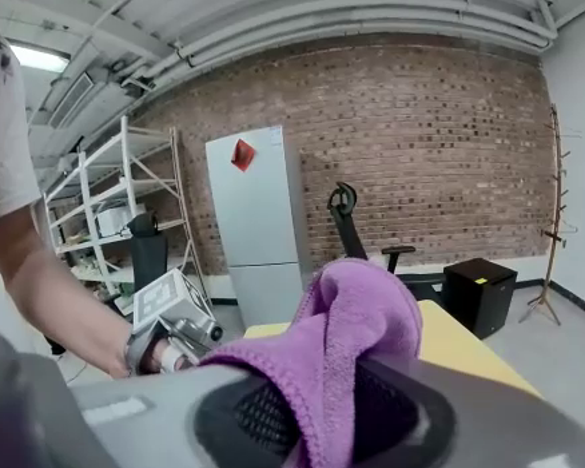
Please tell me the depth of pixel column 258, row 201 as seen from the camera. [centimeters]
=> 120.9 centimeters
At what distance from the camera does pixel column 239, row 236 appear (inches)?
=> 50.6 inches
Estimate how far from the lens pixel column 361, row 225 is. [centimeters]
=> 165.7 centimeters
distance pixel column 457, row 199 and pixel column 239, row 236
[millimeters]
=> 1737 millimeters
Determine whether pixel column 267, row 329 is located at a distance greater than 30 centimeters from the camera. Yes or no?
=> yes
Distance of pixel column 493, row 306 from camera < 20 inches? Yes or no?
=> no
